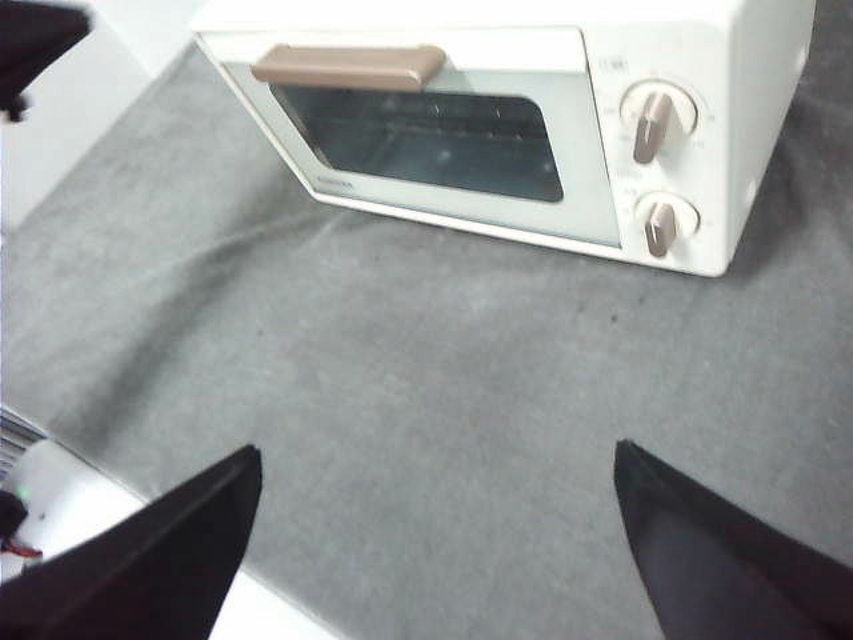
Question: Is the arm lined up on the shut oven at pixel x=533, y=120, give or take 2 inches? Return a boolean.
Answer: false

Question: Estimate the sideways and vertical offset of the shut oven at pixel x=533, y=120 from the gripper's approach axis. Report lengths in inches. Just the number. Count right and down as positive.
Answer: 2, -2

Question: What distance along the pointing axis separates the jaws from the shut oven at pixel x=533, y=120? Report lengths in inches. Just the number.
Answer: 10

